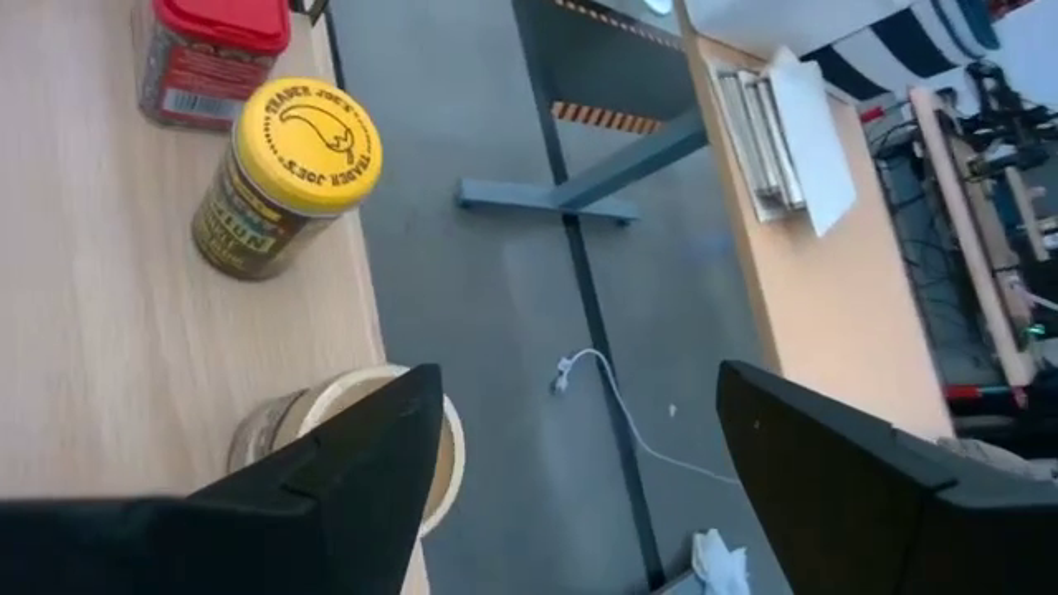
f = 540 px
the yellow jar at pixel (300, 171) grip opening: 4.3 cm
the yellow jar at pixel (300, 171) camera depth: 18.0 cm
